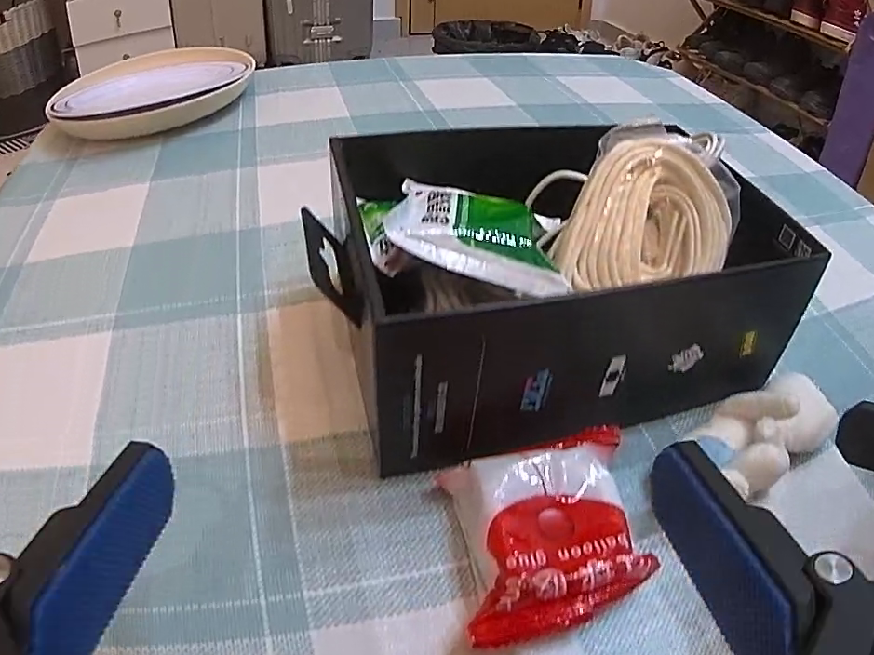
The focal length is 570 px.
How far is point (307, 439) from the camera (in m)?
0.203
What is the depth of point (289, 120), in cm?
44.0
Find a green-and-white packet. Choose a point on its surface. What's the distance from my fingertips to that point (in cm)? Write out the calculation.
Where the fingertips would meet: pixel (413, 429), depth: about 13.1 cm
Green-and-white packet: pixel (473, 234), depth: about 19.1 cm
Ahead = object depth - fingertip depth = 19.1 - 13.1 = 6.0 cm
Right of the fingertips: about 2.0 cm
Down from the fingertips: about -5.0 cm
Total distance = sqrt(ahead^2 + right^2 + down^2) = sqrt(6.0^2 + 2.0^2 + (-5.0)^2) = 8.1 cm
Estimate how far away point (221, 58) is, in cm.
51.1
